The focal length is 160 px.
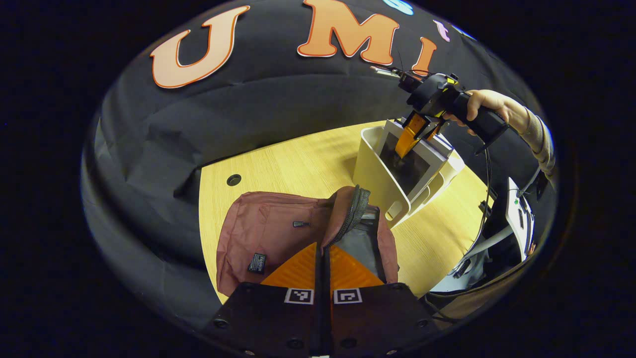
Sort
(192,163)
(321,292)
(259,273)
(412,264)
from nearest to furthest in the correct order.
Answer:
(321,292)
(259,273)
(412,264)
(192,163)

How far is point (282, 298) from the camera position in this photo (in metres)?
0.060

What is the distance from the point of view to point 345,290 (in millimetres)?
67

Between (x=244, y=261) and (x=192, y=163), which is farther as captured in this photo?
(x=192, y=163)

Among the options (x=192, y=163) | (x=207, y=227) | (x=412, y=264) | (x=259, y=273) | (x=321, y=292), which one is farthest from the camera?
(x=192, y=163)

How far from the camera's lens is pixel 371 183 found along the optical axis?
408mm

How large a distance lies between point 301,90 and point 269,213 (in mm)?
425

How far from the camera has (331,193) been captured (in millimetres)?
478

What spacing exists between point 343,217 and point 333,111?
0.562 m

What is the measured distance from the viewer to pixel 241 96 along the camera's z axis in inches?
14.29

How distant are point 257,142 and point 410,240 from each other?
63.6 centimetres

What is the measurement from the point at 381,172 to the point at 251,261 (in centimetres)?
35.3

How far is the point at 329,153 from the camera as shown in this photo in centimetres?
59.5

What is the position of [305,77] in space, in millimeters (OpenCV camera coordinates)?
(-35, -366, 386)

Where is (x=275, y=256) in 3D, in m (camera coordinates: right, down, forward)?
(-0.079, 0.160, 0.270)

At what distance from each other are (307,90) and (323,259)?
1.717 ft

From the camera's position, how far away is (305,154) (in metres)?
0.587

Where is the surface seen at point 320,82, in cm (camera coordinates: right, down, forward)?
(1.1, -37.1, 42.2)

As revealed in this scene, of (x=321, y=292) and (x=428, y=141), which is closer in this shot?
(x=321, y=292)

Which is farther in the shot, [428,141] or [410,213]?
[410,213]

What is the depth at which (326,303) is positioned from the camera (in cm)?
6.1

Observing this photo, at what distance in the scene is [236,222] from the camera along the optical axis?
0.291m

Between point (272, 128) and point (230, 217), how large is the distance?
1.280 feet
